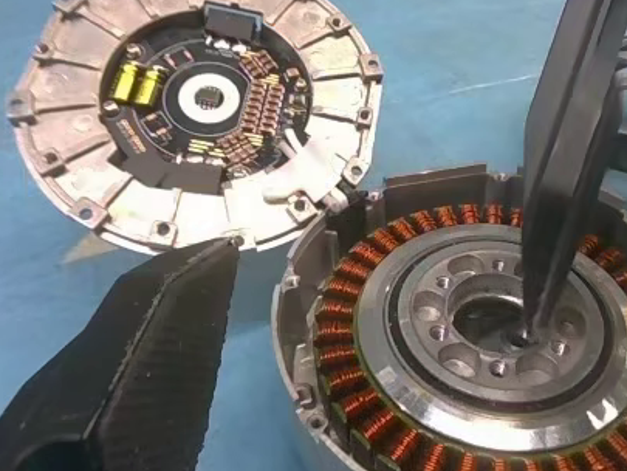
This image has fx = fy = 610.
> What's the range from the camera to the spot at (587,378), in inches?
4.4 in.
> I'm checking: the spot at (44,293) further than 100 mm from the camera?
Yes.
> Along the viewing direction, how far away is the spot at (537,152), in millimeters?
109 mm.
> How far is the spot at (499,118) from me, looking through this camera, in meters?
0.226 m.
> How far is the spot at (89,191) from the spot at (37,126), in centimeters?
2.3 cm.
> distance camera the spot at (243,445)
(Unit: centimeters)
14.1 cm.
